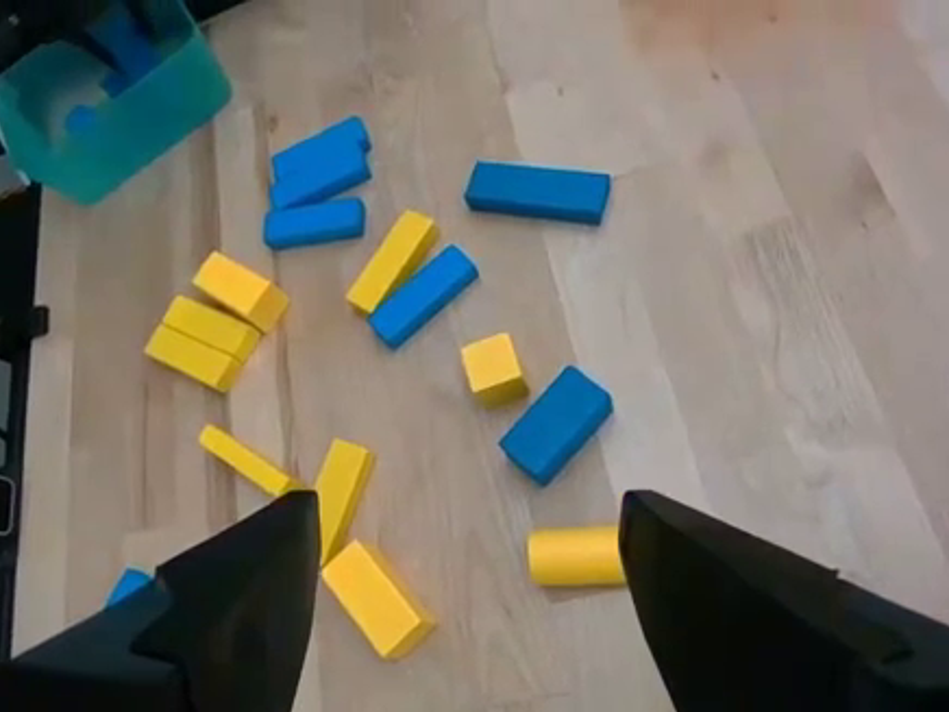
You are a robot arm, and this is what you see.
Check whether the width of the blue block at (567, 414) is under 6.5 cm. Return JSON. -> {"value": true}
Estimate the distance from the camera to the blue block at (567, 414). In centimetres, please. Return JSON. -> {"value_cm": 38}
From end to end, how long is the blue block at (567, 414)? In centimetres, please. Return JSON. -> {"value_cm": 6}
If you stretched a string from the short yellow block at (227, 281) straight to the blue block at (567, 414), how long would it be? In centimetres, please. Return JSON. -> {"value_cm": 26}
